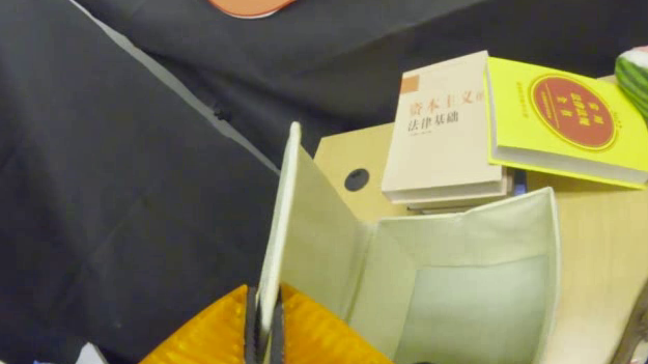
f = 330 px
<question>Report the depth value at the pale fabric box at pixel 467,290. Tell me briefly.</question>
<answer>The depth is 16 inches.</answer>
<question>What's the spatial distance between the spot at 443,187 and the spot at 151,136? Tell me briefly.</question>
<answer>approx 29 inches</answer>
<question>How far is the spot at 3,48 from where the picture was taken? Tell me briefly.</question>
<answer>19 inches or so.</answer>
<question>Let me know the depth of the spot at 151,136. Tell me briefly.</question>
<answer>About 31 inches from the camera.</answer>
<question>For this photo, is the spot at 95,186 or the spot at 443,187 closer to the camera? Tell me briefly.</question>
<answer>The spot at 443,187 is nearer the lens.</answer>
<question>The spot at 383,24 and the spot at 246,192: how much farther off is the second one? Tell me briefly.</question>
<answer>16 inches behind.</answer>
